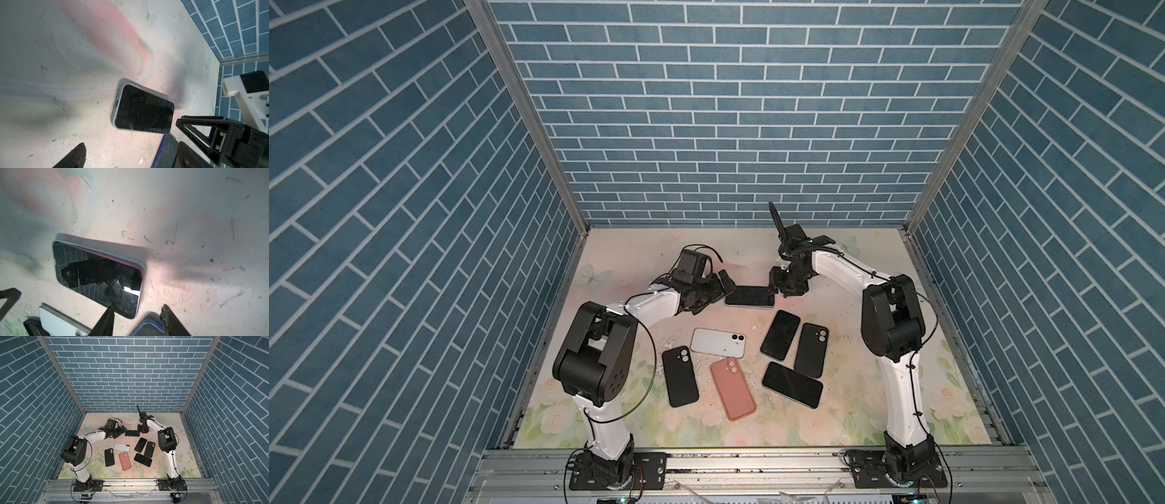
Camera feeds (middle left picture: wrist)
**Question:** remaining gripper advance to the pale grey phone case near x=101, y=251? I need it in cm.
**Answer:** 6.1 cm

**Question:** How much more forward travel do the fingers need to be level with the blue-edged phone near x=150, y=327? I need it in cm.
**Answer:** 1.4 cm

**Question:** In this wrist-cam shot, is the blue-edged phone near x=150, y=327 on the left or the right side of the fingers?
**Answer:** right

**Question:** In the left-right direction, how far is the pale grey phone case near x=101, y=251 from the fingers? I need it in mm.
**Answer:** left by 48 mm

